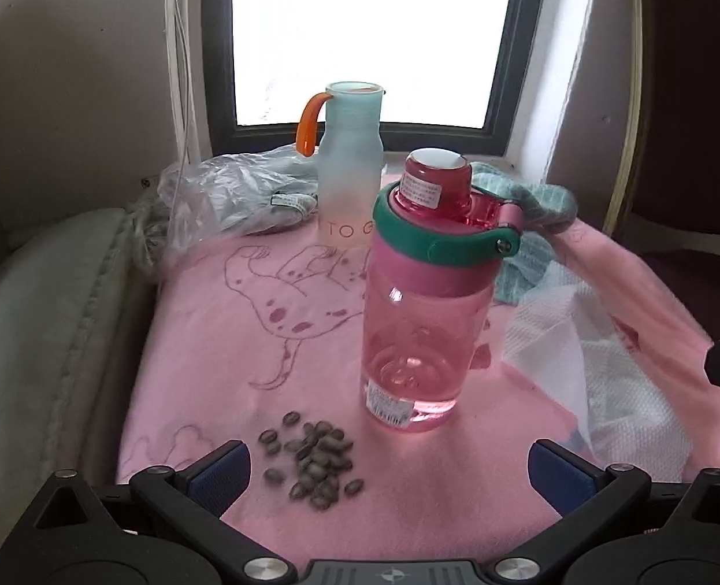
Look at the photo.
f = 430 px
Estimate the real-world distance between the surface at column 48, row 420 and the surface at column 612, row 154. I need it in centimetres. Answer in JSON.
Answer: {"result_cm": 76.8}
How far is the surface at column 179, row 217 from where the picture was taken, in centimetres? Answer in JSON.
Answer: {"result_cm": 43.0}
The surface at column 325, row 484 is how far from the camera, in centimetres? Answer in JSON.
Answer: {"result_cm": 25.4}
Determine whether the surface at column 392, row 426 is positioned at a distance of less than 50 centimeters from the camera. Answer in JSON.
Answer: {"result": true}
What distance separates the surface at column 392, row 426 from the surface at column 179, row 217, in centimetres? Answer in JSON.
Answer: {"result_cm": 31.5}
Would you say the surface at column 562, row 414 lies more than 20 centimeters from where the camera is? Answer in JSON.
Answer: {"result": true}
